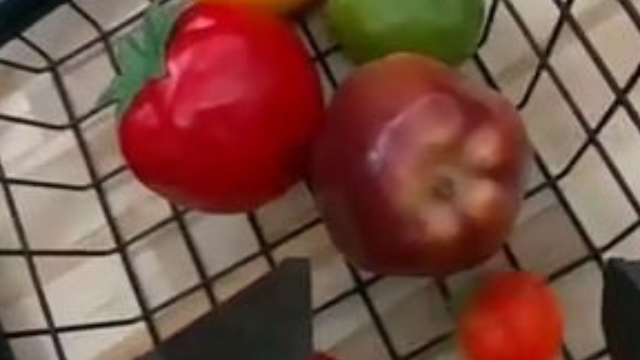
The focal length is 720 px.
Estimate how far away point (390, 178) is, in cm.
18.3
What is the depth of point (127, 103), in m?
0.216
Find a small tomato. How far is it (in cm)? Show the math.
Position in the image: (512, 327)
Endpoints: (456, 328), (563, 328)
Span in pixels = 563 - 456 = 107 px
True span ~ 3.2 cm
Depth = focal length * true span / span in pixels = 720 * 3.2 / 107 = 21.5 cm
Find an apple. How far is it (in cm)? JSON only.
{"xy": [418, 165], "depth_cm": 18.3}
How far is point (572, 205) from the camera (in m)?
0.247
